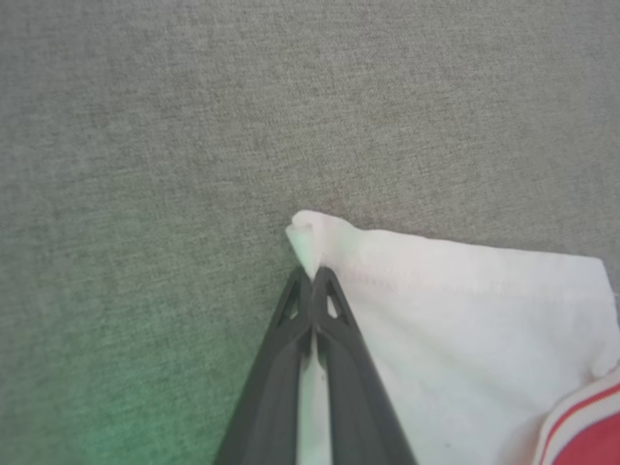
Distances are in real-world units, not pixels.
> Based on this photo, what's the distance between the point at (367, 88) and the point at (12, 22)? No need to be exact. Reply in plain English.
Straight-line distance, the point at (367, 88) to the point at (12, 22): 117 millimeters.
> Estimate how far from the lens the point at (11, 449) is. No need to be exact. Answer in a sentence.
Judging by eye, the point at (11, 449) is 85 millimeters from the camera.
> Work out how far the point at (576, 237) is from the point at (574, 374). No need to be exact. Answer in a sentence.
The point at (576, 237) and the point at (574, 374) sit about 59 millimeters from each other.
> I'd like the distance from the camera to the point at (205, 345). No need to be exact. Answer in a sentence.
The distance between the lens and the point at (205, 345) is 98 millimeters.
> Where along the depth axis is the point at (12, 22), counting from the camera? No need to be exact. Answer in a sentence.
Seen from the camera, the point at (12, 22) lies at a depth of 92 millimeters.
